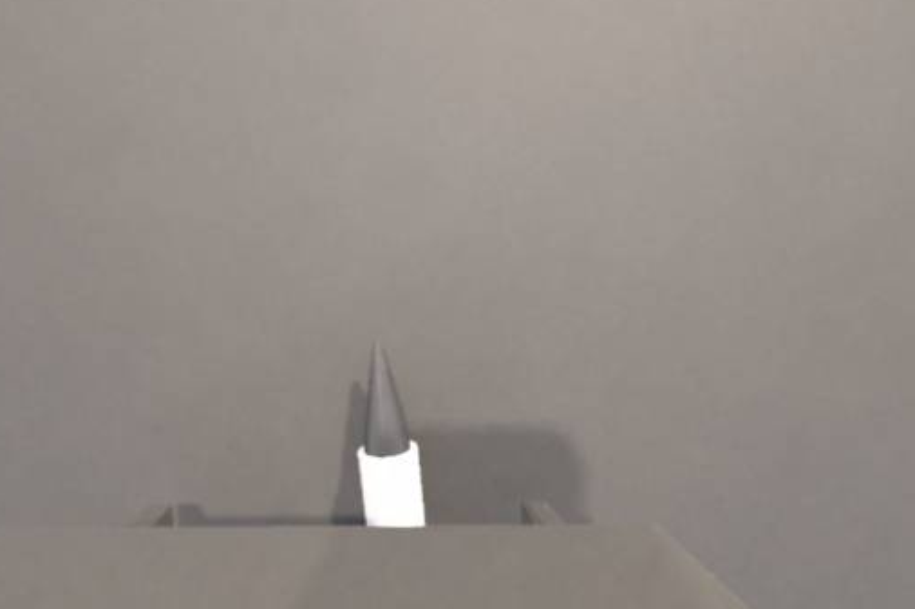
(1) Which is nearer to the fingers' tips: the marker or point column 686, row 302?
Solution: The marker
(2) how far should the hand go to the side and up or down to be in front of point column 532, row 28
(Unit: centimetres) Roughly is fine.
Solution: 5 cm right, 12 cm up
